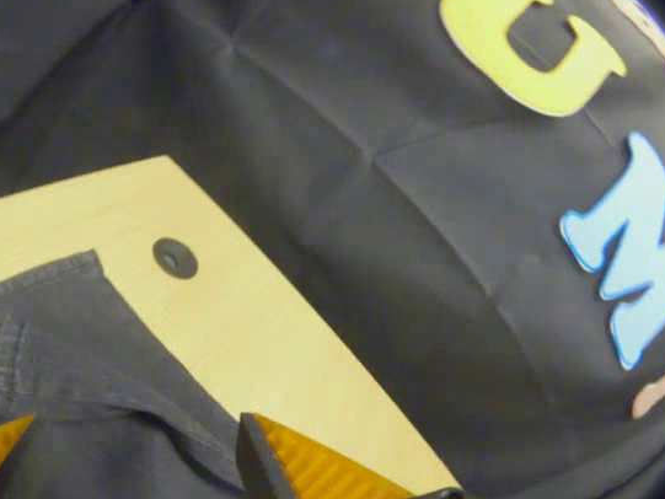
* **the spot at (x=283, y=387) depth (centimeters):** 45
* **the spot at (x=85, y=16) distance to camera (centimeters):** 69
* **viewer distance to the spot at (x=129, y=69) (centimeters):** 87
